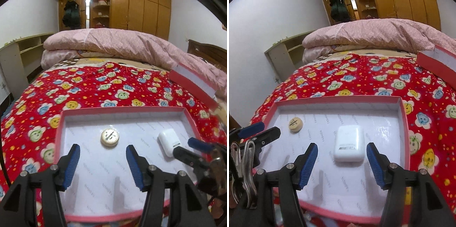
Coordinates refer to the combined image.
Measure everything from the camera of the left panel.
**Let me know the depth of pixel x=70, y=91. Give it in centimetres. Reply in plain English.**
Estimated at 27.6 cm.

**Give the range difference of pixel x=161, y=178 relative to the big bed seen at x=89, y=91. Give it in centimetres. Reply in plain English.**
Depth difference is -22.1 cm.

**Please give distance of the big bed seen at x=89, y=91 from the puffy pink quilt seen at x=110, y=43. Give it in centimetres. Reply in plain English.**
It's about 48.7 cm.

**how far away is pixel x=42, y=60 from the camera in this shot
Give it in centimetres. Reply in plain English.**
Around 57.0 cm.

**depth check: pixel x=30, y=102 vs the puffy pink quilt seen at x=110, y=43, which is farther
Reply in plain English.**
the puffy pink quilt seen at x=110, y=43

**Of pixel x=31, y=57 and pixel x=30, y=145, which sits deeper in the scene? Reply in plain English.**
Pixel x=31, y=57 is further.

